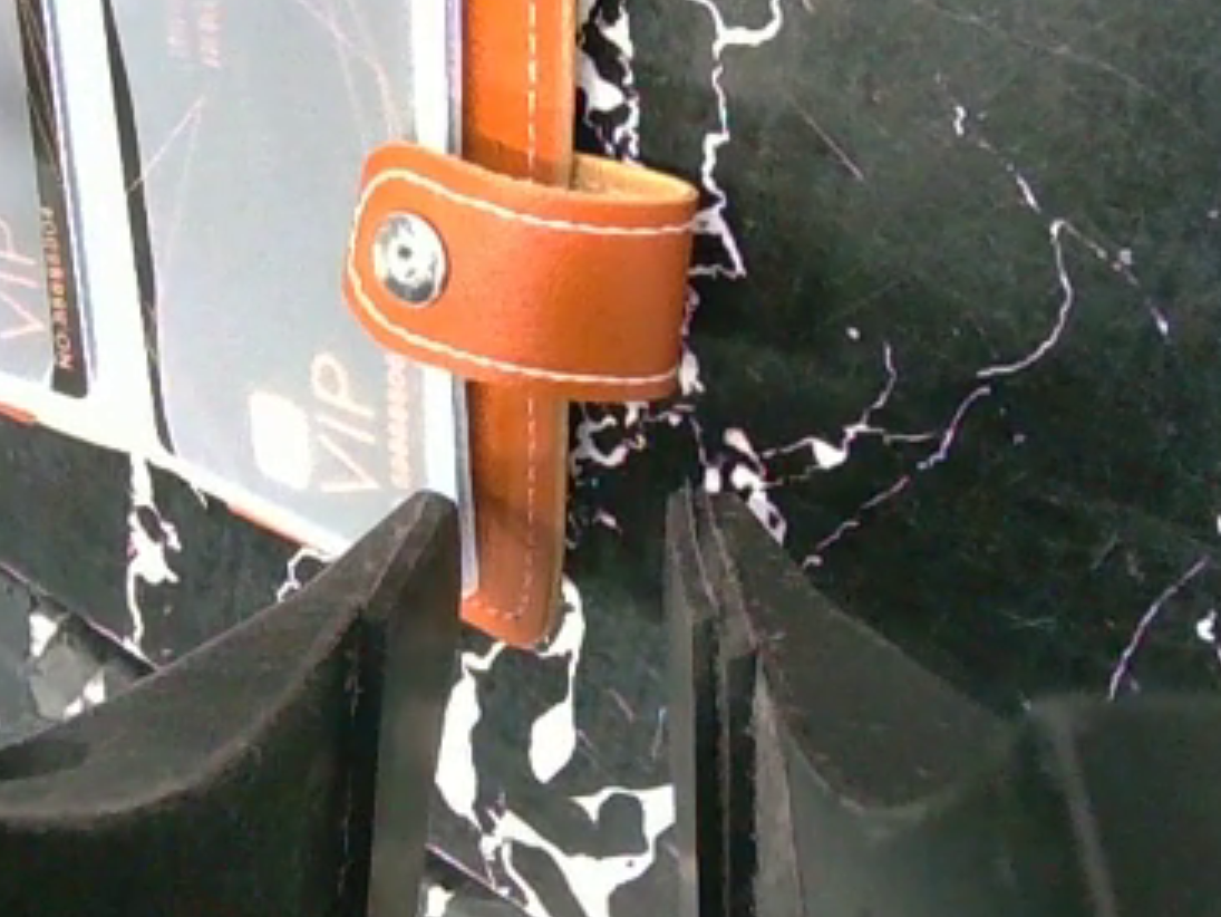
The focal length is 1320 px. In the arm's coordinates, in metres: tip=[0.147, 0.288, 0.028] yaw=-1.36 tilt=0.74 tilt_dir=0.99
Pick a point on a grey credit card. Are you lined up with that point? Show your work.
Grey credit card: at (269, 45)
Where the gripper would land if lowered vertically: (576, 503)
Error right in the picture ≈ -0.038 m
Error up in the picture ≈ 0.049 m
Picture right, in the arm's axes = (cos(yaw), sin(yaw)) = (cos(-1.36), sin(-1.36)) = (0.209, -0.978)
Picture up, in the arm's axes = (-sin(yaw), cos(yaw)) = (0.978, 0.209)
Move = error right × picture right + error up × picture up = -0.038 × (0.209, -0.978) + 0.049 × (0.978, 0.209) = (0.040, 0.047) m
Goal = tip + move = (0.147, 0.288) + (0.040, 0.047) = (0.187, 0.335) m
Distance to move = √(0.040² + 0.047²) = 0.062 m
Lined up (within 0.02 m)? 0.062 ≥ 0.02, so no
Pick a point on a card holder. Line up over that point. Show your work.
Card holder: at (506, 269)
Where the gripper would land if lowered vertically: (576, 503)
Error right in the picture ≈ 0.002 m
Error up in the picture ≈ 0.033 m
Picture right, in the arm's axes = (cos(yaw), sin(yaw)) = (cos(-1.36), sin(-1.36)) = (0.209, -0.978)
Picture up, in the arm's axes = (-sin(yaw), cos(yaw)) = (0.978, 0.209)
Move = error right × picture right + error up × picture up = 0.002 × (0.209, -0.978) + 0.033 × (0.978, 0.209) = (0.033, 0.005) m
Goal = tip + move = (0.147, 0.288) + (0.033, 0.005) = (0.180, 0.293) m
Distance to move = √(0.033² + 0.005²) = 0.033 m
Lined up before moving (within 0.02 m)? 0.033 ≥ 0.02, so no
